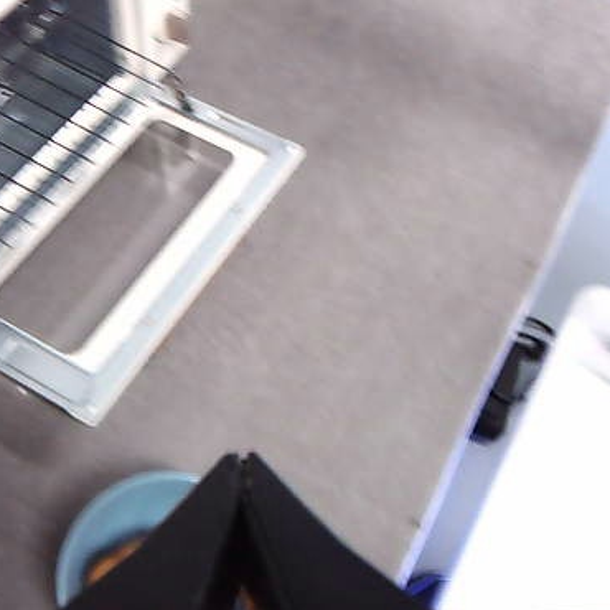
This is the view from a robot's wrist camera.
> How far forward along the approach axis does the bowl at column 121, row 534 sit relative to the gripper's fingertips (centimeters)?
The fingertips would draw even with the bowl at column 121, row 534 after a forward move of 30.1 centimeters.
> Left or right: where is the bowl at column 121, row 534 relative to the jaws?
To grasp the bowl at column 121, row 534, the jaws have to slide left.
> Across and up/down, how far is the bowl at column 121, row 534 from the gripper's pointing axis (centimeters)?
To center the bowl at column 121, row 534 on the tool axis, the gripper moves 7.8 centimeters left and 22.4 centimeters down.
